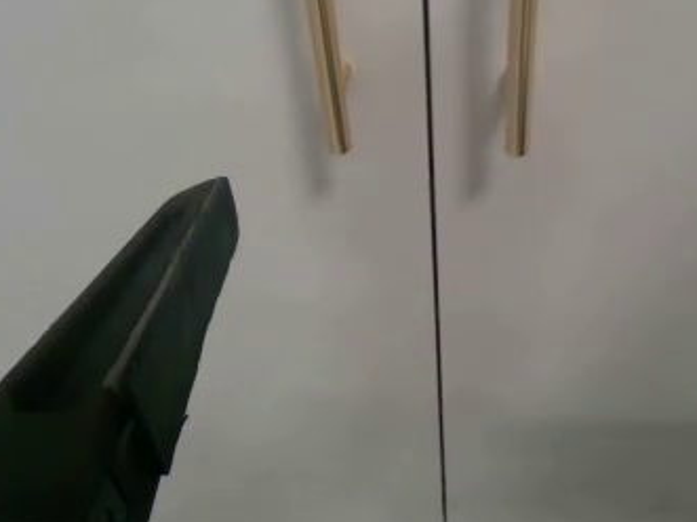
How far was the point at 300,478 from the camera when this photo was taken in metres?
0.550

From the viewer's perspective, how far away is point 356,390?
0.460m

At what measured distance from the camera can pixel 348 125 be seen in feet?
1.010

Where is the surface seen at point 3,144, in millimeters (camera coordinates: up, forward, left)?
(56, 344, 162)

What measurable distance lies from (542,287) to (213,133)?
0.193 metres

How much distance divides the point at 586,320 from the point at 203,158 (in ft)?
0.763

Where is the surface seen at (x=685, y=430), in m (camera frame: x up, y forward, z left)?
(-0.122, 0.462, -0.240)

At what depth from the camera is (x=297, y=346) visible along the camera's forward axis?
0.431 m

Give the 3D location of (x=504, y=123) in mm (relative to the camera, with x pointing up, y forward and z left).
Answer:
(63, 303, -71)

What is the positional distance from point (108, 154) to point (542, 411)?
1.030 ft

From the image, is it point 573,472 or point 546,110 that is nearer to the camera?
point 546,110

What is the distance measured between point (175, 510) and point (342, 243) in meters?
0.351

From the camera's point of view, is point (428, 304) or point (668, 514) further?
point (668, 514)

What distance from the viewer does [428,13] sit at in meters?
0.274

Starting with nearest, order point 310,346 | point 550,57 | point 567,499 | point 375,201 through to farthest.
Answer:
point 550,57
point 375,201
point 310,346
point 567,499

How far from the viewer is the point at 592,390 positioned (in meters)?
0.438

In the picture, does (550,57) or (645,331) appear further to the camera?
(645,331)

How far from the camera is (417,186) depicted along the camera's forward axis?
1.099 feet

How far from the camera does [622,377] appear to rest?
16.78 inches

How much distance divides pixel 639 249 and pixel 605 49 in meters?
0.122

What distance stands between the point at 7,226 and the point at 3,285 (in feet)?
0.163

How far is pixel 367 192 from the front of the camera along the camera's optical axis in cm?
34.0

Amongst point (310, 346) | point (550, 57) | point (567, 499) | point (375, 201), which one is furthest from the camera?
point (567, 499)
